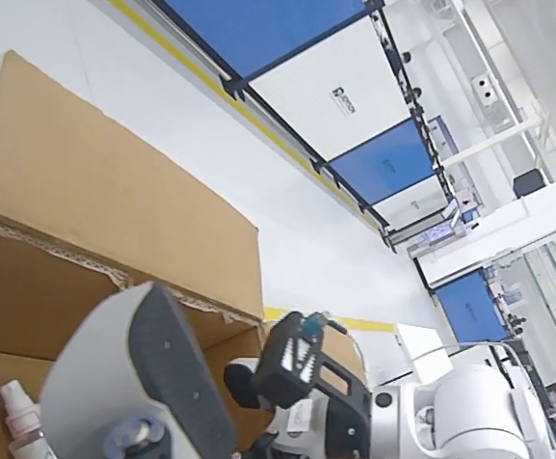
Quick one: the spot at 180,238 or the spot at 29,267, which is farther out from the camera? The spot at 180,238.
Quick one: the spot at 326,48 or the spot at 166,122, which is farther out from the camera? The spot at 326,48.
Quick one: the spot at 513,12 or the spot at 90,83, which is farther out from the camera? The spot at 513,12.
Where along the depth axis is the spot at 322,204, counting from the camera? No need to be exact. Around 4.0 meters.
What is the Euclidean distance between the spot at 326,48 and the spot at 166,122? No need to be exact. Around 1.4 meters.
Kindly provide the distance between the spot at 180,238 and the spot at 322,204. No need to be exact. Around 3.6 meters.
